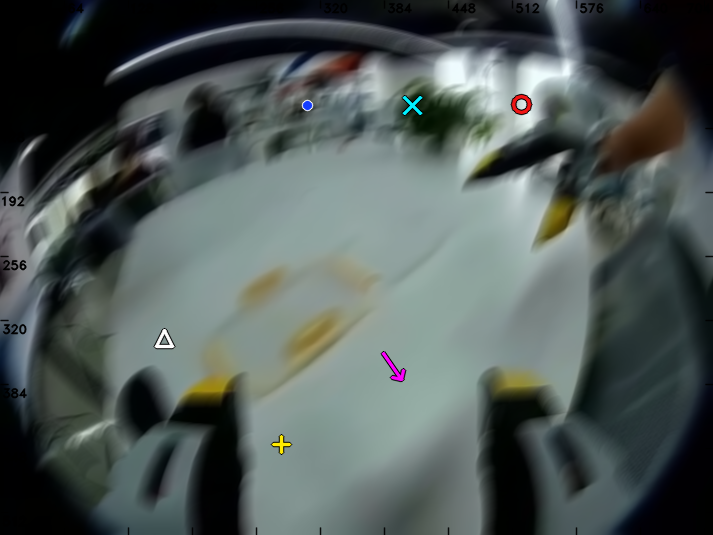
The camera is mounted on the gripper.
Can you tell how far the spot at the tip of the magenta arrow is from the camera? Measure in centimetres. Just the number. 18.5
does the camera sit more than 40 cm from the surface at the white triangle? no
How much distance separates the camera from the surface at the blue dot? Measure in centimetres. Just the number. 370.9
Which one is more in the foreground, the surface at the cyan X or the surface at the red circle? surface at the cyan X
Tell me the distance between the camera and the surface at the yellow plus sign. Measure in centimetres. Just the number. 14.2
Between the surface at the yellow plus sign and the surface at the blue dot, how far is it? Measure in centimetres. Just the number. 496.2
